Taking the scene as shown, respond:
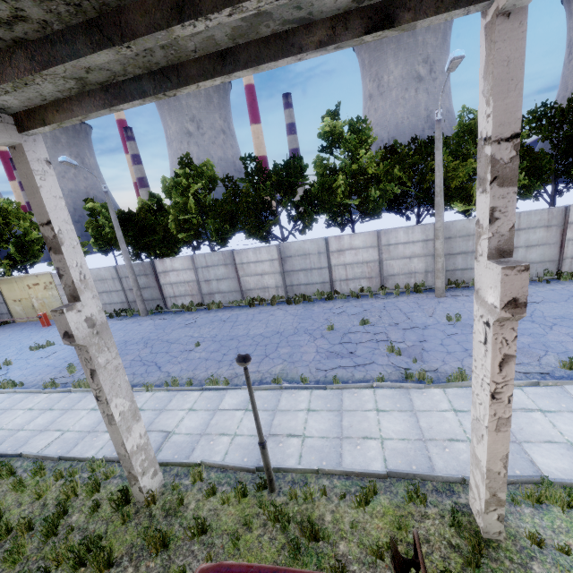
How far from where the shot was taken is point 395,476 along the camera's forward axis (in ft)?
20.4

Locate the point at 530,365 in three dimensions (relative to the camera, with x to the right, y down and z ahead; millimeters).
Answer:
(7651, 2485, 8984)

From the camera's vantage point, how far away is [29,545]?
236 inches

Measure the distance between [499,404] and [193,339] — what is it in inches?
532

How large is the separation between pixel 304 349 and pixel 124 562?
8.19 meters

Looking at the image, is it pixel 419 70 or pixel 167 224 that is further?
pixel 419 70

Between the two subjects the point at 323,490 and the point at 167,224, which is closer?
the point at 323,490

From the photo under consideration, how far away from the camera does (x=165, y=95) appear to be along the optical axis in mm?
4035

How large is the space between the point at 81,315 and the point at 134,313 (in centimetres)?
1761

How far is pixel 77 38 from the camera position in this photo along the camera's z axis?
2975mm

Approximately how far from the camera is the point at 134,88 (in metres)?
4.02

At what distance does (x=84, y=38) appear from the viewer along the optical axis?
2.96 metres

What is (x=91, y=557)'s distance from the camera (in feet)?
18.1

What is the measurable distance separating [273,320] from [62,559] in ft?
37.3

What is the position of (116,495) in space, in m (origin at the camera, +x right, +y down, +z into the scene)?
(-4.08, 5.02, 6.88)

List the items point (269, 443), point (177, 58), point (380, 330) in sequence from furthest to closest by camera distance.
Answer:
point (380, 330) → point (269, 443) → point (177, 58)

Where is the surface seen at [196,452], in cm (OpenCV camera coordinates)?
(-244, 450, 776)

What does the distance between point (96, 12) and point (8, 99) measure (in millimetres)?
2435

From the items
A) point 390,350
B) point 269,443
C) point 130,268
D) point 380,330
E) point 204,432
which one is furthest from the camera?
point 130,268

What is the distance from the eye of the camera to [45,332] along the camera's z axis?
2039cm

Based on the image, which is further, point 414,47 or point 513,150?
point 414,47

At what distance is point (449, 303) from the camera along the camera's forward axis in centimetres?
1441

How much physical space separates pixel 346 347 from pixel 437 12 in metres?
10.3
